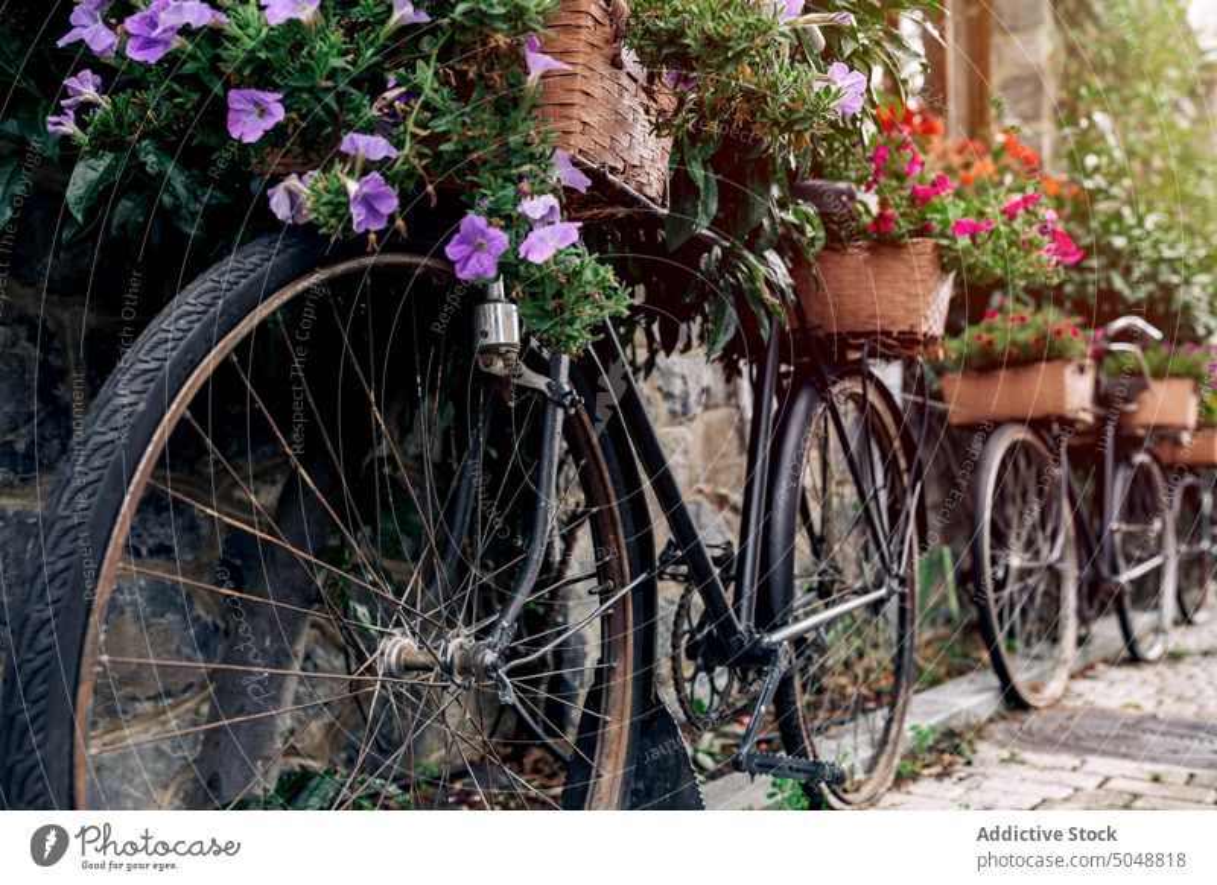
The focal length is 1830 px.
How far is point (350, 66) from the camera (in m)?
2.084
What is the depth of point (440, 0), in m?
2.127
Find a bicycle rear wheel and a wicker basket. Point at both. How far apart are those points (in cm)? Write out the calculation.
Bicycle rear wheel: at (837, 570), depth ≈ 306.3 cm
Wicker basket: at (877, 291), depth ≈ 290.0 cm
Offset across the image ≈ 45.8 cm
Depth offset = 306.3 - 290.0 = 16.3 cm
Distance = √(offset across the image² + depth offset²) = √(45.8² + 16.3²) = 48.6 cm
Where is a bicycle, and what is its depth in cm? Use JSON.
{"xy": [1068, 542], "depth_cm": 421.5}
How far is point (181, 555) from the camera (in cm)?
257.4
